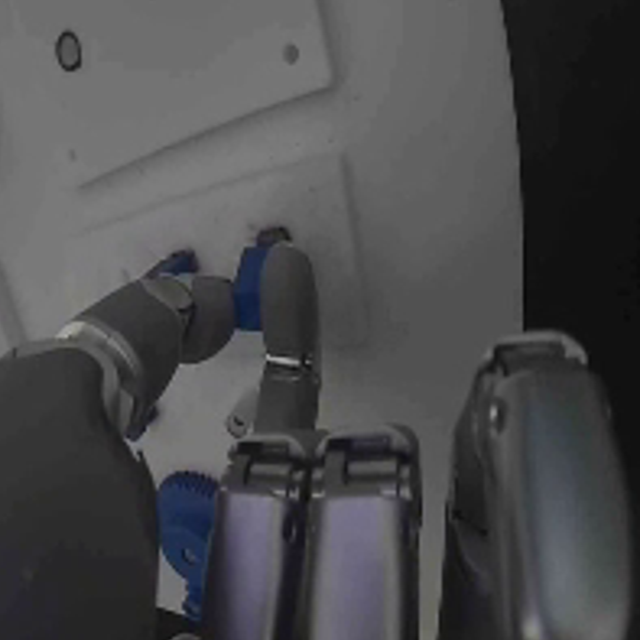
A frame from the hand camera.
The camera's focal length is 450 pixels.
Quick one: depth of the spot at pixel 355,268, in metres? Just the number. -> 0.143
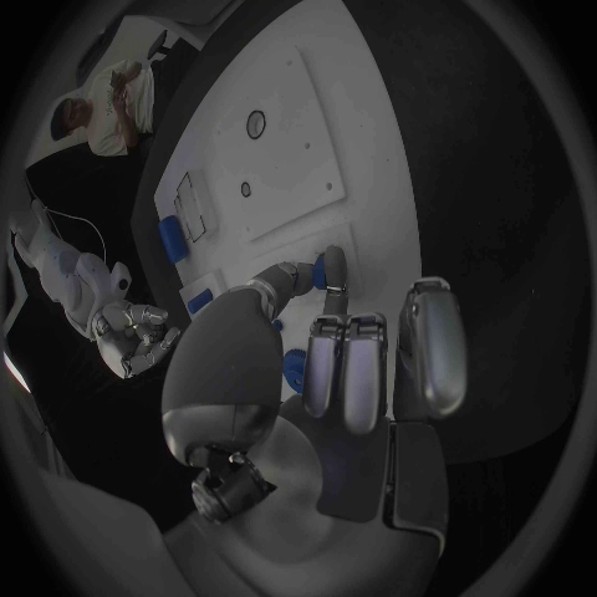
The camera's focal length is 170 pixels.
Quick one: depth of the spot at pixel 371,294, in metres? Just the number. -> 0.145
